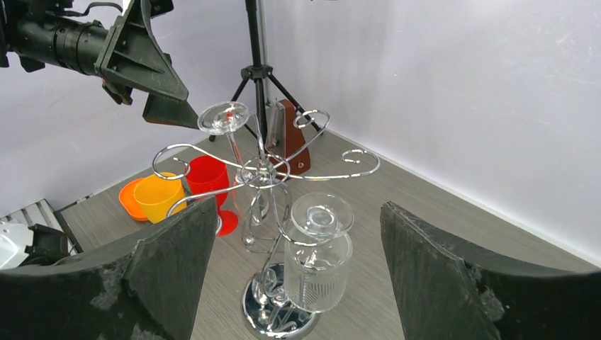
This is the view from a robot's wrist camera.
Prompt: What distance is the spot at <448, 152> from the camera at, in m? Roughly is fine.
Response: roughly 0.75 m

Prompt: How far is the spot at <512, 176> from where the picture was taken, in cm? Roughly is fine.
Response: roughly 67 cm

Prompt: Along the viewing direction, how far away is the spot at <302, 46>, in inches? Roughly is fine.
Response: roughly 36 in

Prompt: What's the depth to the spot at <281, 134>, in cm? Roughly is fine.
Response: roughly 74 cm

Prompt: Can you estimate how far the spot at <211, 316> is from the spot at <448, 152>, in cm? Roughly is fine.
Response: roughly 64 cm

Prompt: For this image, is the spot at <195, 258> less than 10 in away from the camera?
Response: yes

